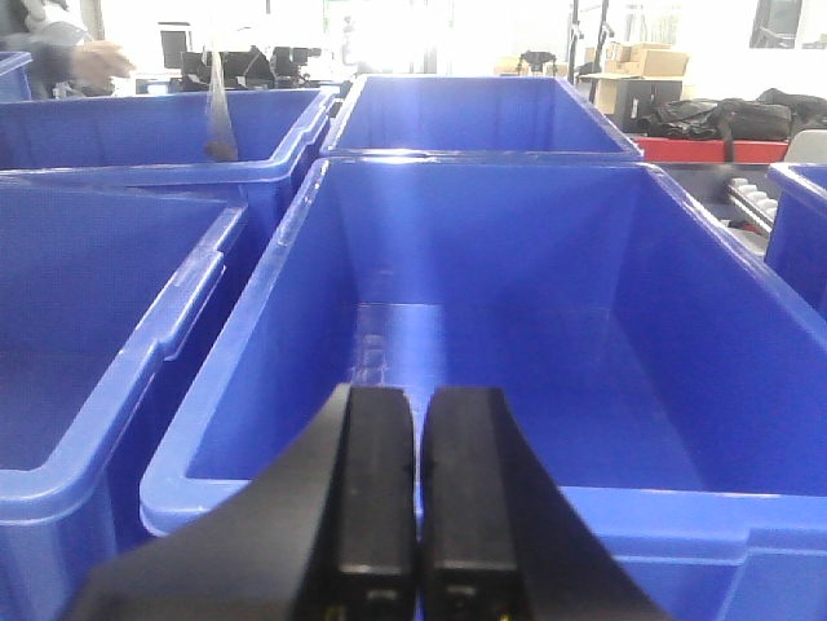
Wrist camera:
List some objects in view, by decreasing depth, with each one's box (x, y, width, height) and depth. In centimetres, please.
- black bag: [640, 100, 78, 40], 249.6 cm
- blue plastic bin: [320, 75, 322, 88], 106.4 cm
- blue plastic bin: [0, 89, 333, 162], 88.4 cm
- blue plastic bin: [765, 164, 62, 153], 60.7 cm
- blue plastic bin: [0, 179, 252, 442], 59.7 cm
- blue plastic bin: [141, 158, 686, 463], 54.2 cm

